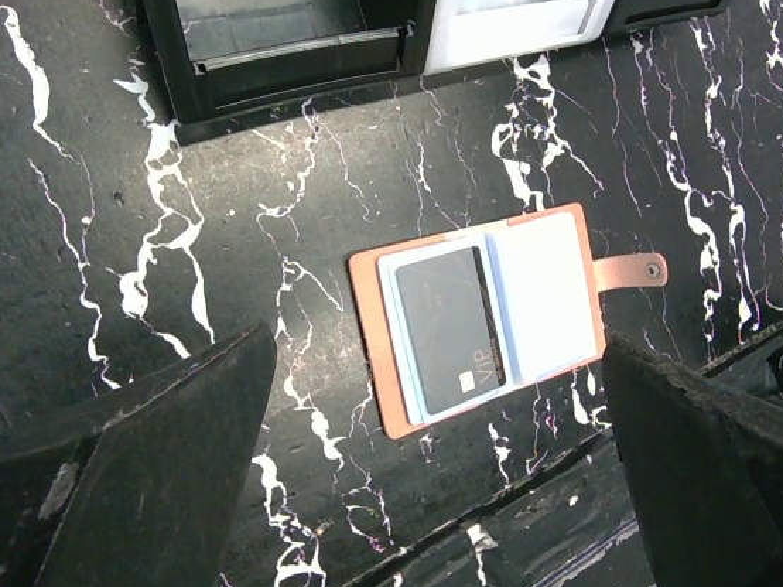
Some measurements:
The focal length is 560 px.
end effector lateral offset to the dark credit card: Right by 2 mm.
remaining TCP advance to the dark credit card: 106 mm.
